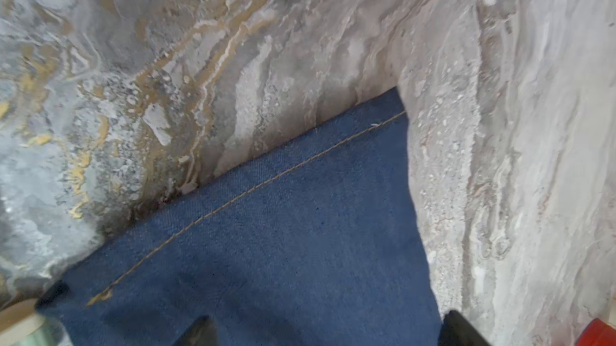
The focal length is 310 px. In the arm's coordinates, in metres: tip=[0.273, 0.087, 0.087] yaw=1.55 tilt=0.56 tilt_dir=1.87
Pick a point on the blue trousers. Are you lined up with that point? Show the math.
Blue trousers: at (286, 250)
Where the gripper would land: (258, 223)
Offset right in the image ~ 0.014 m
Offset up in the image ~ -0.021 m
Image right, in the arm's axes = (cos(yaw), sin(yaw)) = (cos(1.55), sin(1.55)) = (0.021, 1.000)
Image up, in the arm's axes = (-sin(yaw), cos(yaw)) = (-1.000, 0.021)
Move = offset right * image right + offset up * image up = 0.014 * (0.021, 1.000) + (-0.021) * (-1.000, 0.021) = (0.021, 0.014) m
Goal = tip + move = (0.273, 0.087) + (0.021, 0.014) = (0.294, 0.101) m
Distance to move = sqrt(0.021**2 + 0.014**2) = 0.025 m
Lined up (within 0.02 m)? 0.025 >= 0.02, so no
